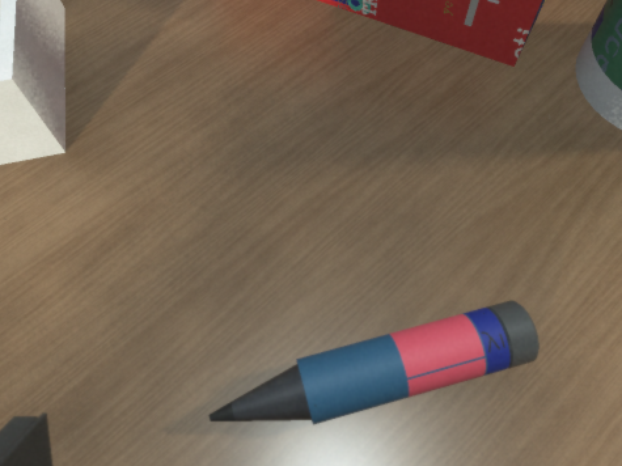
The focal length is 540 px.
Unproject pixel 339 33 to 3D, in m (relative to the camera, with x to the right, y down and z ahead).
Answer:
(0.012, -0.086, 0.234)

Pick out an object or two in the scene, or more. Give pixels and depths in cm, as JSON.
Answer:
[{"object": "marker", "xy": [392, 367], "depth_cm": 14.9}]

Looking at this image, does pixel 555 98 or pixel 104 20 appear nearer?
pixel 555 98

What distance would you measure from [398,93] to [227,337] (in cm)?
11.8

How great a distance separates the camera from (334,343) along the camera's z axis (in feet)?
0.561

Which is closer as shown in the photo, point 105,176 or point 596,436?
point 596,436

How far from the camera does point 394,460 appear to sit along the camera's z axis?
0.155 m

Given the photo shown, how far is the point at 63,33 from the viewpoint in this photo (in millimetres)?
236

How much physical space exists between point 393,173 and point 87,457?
137mm

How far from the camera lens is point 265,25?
0.237 meters

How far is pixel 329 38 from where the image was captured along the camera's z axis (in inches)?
9.15

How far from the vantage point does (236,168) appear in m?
0.203

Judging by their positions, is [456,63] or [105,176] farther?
[456,63]

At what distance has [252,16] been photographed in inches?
9.44

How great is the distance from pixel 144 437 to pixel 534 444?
11.4 cm

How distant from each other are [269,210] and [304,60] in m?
0.073

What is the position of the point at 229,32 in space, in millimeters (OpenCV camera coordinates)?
(-35, -88, 236)

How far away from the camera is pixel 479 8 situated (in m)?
0.207
